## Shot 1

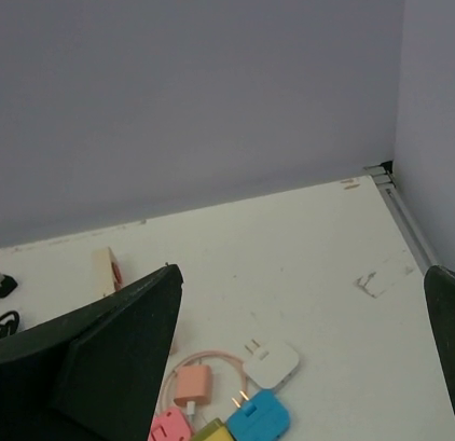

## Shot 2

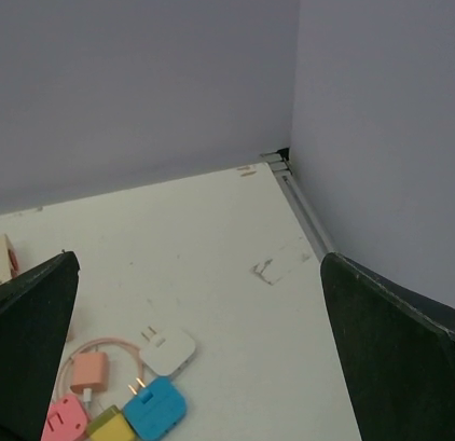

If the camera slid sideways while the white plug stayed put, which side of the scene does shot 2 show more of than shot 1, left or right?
right
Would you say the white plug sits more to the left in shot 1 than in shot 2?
no
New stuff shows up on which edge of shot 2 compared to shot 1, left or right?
right
